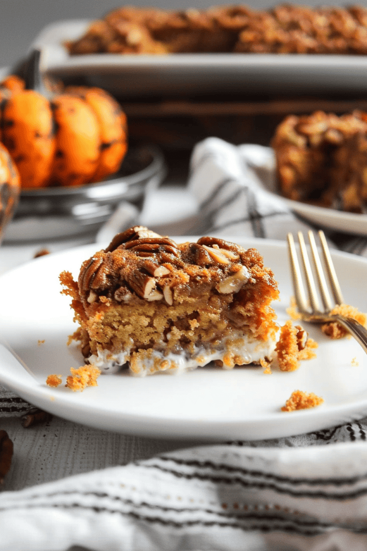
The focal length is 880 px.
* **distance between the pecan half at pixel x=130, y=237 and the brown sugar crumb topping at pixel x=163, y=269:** 2.8 centimeters.
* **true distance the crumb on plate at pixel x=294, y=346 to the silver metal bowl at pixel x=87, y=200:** 18.3 centimeters.
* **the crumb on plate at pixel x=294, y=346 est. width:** 1.4 centimeters.
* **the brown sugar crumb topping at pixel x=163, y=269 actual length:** 6.9 centimeters.
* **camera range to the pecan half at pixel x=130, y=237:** 32.1 centimeters.
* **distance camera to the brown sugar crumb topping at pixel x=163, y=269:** 29.9 centimeters.
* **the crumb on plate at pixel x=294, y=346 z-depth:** 30.2 centimeters.
